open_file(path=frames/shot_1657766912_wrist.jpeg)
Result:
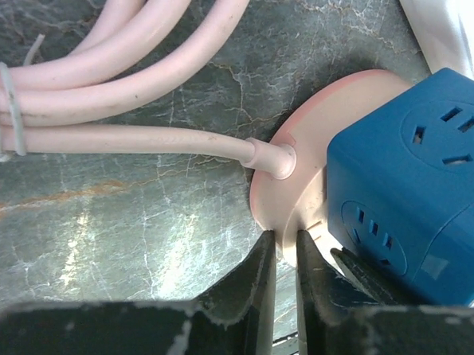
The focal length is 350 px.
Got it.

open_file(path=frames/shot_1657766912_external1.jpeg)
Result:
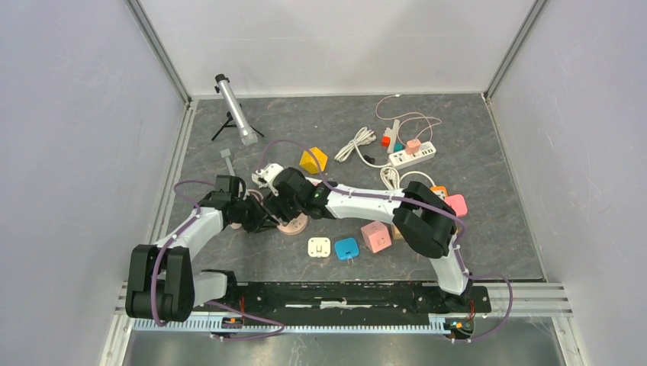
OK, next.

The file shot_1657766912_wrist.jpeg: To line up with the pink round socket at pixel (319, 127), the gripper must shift right.
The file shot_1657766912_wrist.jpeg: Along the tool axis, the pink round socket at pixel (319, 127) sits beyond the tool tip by 0.019 m.
